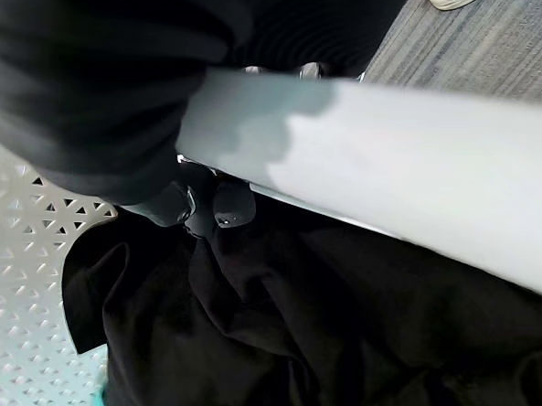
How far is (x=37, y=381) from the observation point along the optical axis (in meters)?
0.162

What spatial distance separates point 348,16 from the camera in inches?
2.61

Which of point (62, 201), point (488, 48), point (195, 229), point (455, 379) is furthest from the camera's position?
point (488, 48)

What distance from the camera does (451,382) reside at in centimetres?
7.9

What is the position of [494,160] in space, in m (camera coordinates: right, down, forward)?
(0.039, -0.007, 0.054)

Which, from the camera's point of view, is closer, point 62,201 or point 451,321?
point 451,321

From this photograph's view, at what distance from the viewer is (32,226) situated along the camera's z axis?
135 millimetres

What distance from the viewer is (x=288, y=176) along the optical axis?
0.073 meters

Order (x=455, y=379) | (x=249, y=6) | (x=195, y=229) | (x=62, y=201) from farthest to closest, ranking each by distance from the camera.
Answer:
1. (x=62, y=201)
2. (x=195, y=229)
3. (x=455, y=379)
4. (x=249, y=6)

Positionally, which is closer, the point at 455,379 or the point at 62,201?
the point at 455,379

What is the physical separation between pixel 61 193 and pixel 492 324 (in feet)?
0.581

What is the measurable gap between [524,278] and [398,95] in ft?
0.142

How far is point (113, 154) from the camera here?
0.064m

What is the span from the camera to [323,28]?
67 millimetres

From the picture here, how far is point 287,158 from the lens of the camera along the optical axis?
7.2cm

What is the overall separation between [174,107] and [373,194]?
1.98 inches

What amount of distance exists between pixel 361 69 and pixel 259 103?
0.034 meters

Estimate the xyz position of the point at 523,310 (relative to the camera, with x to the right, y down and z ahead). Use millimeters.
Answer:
(62, 26, 73)

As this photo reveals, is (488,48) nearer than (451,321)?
No

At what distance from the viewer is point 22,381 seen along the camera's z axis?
0.156 meters

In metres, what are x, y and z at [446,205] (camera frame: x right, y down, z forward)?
(0.034, 0.001, 0.059)
